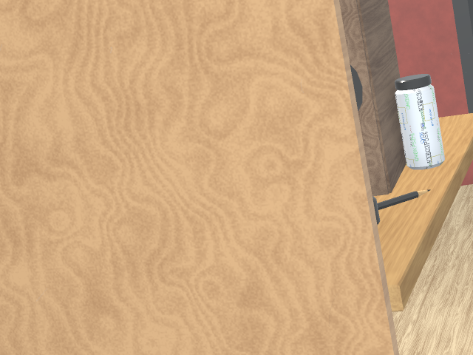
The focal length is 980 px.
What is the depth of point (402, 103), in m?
1.516
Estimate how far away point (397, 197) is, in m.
1.355
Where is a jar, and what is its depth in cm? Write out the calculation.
Pixel: (419, 122)
Opposite edges: (412, 76), (427, 168)
Apparent span = sqrt((427 - 412)**2 + (168 - 76)**2) = 93 px
Real span ~ 14.5 cm
Depth = focal length * real span / apparent span = 980 * 14.5 / 93 = 152.8 cm
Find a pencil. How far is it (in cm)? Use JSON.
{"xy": [400, 199], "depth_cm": 135.2}
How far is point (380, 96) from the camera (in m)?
1.442
